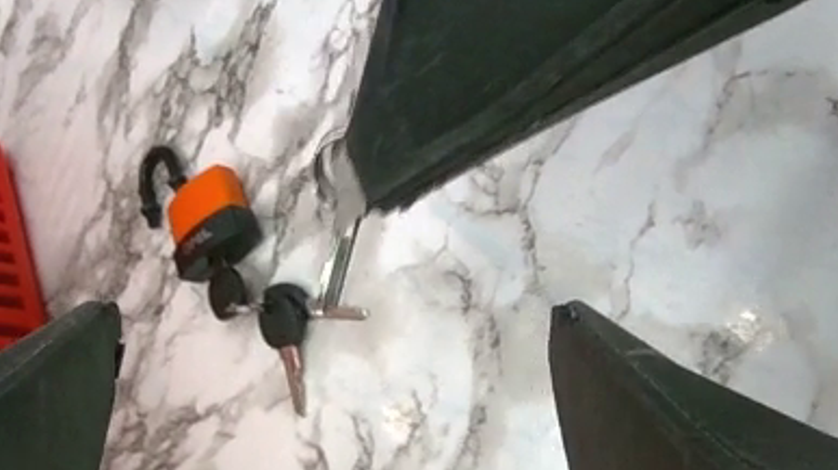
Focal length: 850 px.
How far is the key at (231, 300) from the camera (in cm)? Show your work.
Real size ≈ 2.6 cm
Opposite edges: (215, 269), (240, 317)
Apparent size = sqrt((240 - 215)^2 + (317 - 269)^2) = 54 px
Distance from the camera = focal length * real size / apparent size = 850 * 2.6 / 54 = 40.9 cm
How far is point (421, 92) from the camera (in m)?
0.127
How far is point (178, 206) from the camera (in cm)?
41.4
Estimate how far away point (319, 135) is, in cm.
39.6
